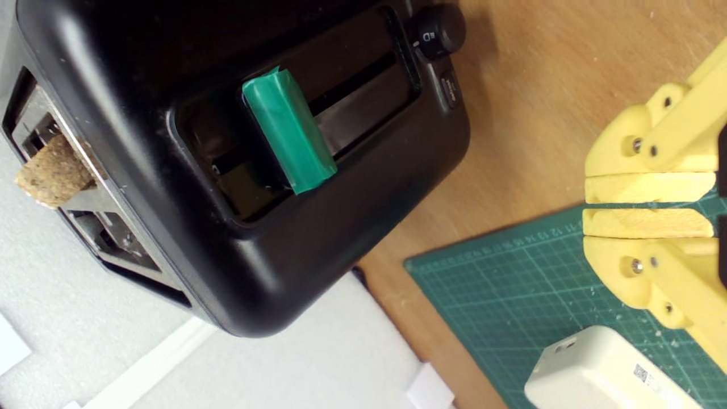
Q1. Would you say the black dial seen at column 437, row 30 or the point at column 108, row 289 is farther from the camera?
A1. Of the black dial seen at column 437, row 30 and the point at column 108, row 289, the one sitting further away is the point at column 108, row 289.

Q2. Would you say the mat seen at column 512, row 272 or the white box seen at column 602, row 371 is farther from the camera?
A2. Of the mat seen at column 512, row 272 and the white box seen at column 602, row 371, the one sitting further away is the mat.

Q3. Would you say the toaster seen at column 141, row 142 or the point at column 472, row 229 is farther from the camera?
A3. Of the toaster seen at column 141, row 142 and the point at column 472, row 229, the one sitting further away is the point at column 472, row 229.

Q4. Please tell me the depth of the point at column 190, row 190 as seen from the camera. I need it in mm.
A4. From the viewpoint of this photo, the point at column 190, row 190 is 207 millimeters away.

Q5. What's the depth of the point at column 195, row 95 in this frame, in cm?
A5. The distance between the lens and the point at column 195, row 95 is 20.6 centimeters.

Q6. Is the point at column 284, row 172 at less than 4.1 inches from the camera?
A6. No.

